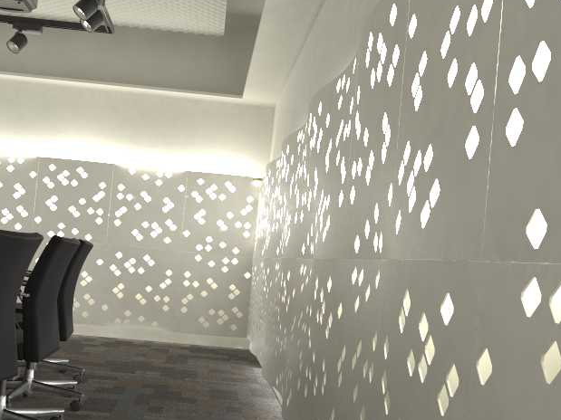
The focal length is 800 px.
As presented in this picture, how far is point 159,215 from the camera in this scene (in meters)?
6.44

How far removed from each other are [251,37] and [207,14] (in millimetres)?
904

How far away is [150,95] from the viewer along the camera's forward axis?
6.64m

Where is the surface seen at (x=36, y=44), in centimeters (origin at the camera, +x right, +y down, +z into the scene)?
(-200, -136, 657)

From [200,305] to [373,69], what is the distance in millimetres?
4577

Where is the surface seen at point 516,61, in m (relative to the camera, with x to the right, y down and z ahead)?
(0.32, -0.20, 1.12)

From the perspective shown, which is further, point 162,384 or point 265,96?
point 265,96

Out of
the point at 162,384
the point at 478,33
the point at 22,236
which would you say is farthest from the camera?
the point at 162,384

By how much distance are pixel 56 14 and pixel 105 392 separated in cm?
341

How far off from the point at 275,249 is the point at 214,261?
75.7 inches

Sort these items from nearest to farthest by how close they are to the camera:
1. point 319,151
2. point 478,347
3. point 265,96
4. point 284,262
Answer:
1. point 478,347
2. point 319,151
3. point 284,262
4. point 265,96

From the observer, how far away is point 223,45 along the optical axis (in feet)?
22.0

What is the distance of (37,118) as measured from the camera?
6.54 m

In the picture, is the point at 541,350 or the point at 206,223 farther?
the point at 206,223

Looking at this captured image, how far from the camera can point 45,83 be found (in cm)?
653

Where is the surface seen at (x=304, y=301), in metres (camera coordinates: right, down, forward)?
(0.10, 0.36, 3.14)

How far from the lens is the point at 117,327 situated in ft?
21.3

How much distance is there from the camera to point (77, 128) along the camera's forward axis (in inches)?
258

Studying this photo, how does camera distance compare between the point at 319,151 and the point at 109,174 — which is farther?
the point at 109,174

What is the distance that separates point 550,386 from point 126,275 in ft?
18.6

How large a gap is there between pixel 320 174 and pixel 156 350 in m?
3.32

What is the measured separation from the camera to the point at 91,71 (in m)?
6.60

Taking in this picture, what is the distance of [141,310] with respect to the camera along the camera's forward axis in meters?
6.40
